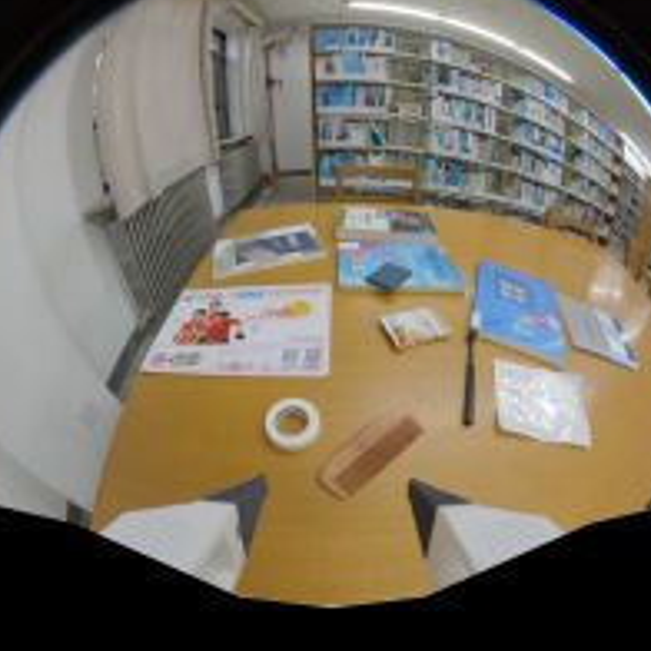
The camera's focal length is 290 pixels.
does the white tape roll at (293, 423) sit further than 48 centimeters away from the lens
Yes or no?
no
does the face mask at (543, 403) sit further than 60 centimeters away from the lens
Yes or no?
no
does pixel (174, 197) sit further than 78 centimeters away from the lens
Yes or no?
yes
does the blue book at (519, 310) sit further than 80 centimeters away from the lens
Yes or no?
no
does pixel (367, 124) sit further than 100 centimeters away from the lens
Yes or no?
yes
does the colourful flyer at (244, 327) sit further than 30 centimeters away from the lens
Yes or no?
yes
